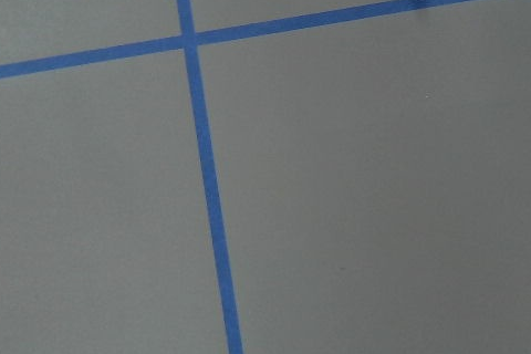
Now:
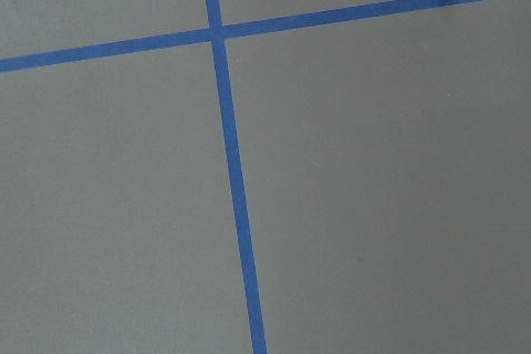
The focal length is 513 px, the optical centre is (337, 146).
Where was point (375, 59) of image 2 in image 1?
[351, 62]
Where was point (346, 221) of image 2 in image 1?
[325, 229]
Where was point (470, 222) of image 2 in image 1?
[452, 226]
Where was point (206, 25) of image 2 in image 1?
[178, 33]
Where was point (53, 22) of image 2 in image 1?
[23, 33]
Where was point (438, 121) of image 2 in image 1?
[416, 123]
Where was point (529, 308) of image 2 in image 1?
[516, 313]
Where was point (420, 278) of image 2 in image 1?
[403, 285]
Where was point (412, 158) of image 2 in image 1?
[390, 162]
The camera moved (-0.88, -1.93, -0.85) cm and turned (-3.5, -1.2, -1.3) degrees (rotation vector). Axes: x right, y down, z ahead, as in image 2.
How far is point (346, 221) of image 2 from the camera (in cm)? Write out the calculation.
Match in image 1: (325, 229)
Lens distortion: small
Corrected for the turn = (325, 229) rotated by (3.5, 1.2, 1.3) degrees = (334, 197)
Shift in y = 197 - 221 = -24 px
Pixels from centre = 197 - 146 = 51 px
Depth = (focal length * move down - pixels from centre * move ahead) / shift = (513 * (-1.93) - 51 * (-0.85)) / (-24) = (-990.09 - (-43.35)) / (-24) = -946.74 / (-24) = 39.4 cm
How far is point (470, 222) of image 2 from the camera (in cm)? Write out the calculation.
Match in image 1: (452, 226)
Lens distortion: small
Corrected for the turn = (452, 226) rotated by (3.5, 1.2, 1.3) degrees = (461, 197)
Shift in y = 197 - 222 = -25 px
Pixels from centre = 197 - 146 = 51 px
Depth = (focal length * move down - pixels from centre * move ahead) / shift = (513 * (-1.93) - 51 * (-0.85)) / (-25) = (-990.09 - (-43.35)) / (-25) = -946.74 / (-25) = 37.9 cm
